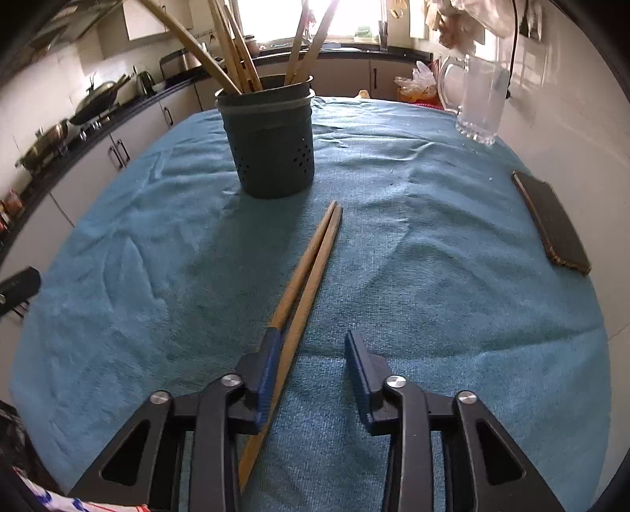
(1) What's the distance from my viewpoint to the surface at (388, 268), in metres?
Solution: About 0.157 metres from the camera.
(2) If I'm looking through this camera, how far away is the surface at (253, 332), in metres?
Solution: That's 0.138 metres.
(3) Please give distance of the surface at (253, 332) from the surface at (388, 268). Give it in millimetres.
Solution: 96 millimetres
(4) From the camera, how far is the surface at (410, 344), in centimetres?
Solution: 12.6 centimetres from the camera.
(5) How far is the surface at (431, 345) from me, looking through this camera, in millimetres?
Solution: Close to 124 millimetres.
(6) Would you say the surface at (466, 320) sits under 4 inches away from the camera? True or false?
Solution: false
